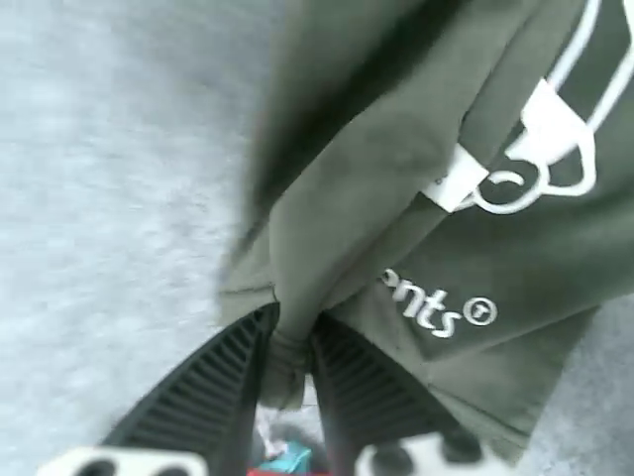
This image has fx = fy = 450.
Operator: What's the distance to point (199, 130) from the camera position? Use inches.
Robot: 8.2 inches
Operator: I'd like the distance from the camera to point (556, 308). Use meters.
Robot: 0.182 meters
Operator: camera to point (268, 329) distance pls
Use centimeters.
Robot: 12.2 centimeters
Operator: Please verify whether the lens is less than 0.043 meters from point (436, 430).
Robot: no
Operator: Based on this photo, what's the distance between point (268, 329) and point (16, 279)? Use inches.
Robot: 7.9 inches
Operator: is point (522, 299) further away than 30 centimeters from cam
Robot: no
